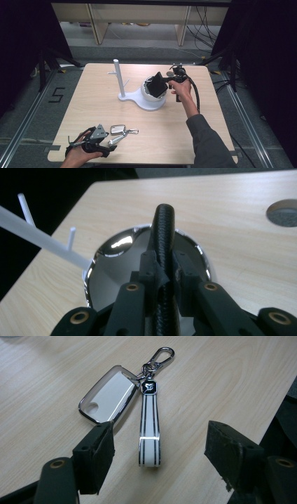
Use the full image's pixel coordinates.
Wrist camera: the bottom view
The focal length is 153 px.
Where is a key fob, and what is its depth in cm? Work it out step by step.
Position in the image: (109, 395)
Edge pixels: (94, 385), (126, 406)
Span in the image = √((126 - 94)² + (406 - 385)²) = 38 px
Physical span ≈ 3.9 cm
Distance from the camera = focal length × physical span / span in the image = 153 × 3.9 / 38 = 15.7 cm
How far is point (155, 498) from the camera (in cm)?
12.6
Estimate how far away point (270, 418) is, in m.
0.155
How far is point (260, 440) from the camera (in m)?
0.146
